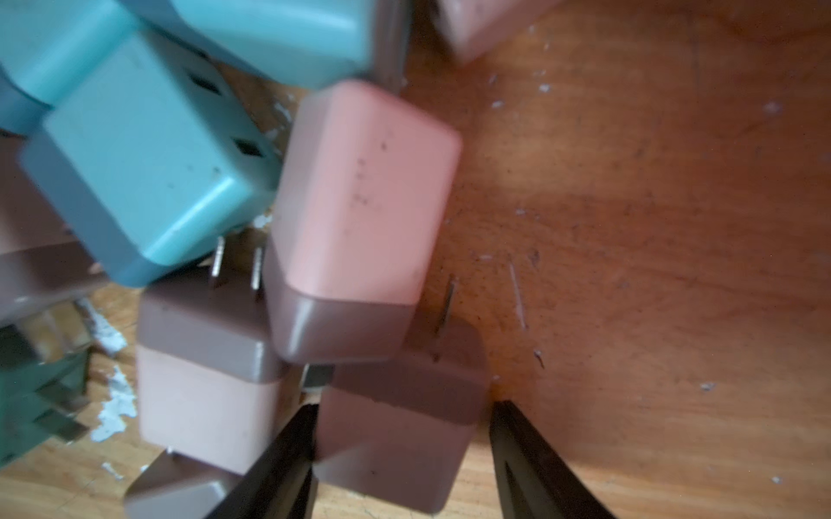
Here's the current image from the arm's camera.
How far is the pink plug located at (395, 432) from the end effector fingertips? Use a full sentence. From the end effector fingertips to the pink plug located at (395, 432) it is 0.023 m.
